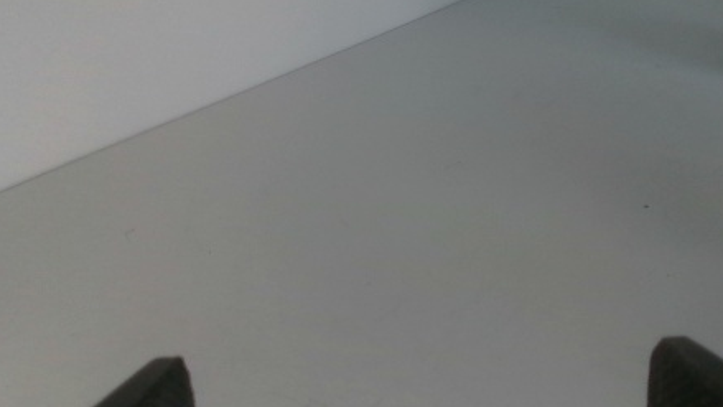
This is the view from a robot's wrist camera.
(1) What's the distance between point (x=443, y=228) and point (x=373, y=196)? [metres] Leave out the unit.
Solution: 0.069
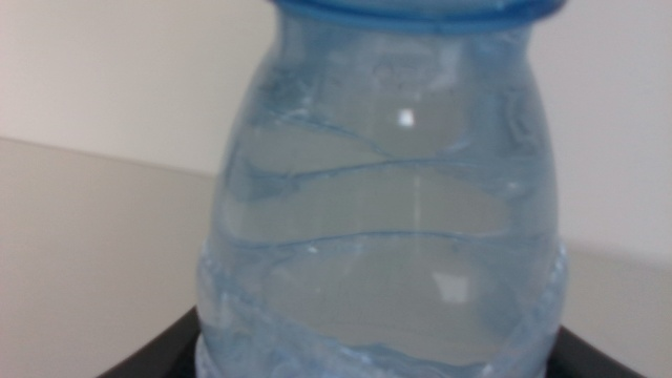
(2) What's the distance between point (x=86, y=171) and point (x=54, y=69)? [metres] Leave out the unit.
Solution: 0.103
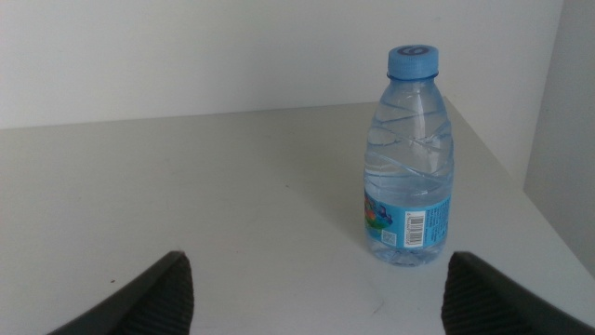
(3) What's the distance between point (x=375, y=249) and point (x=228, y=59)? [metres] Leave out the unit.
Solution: 0.370
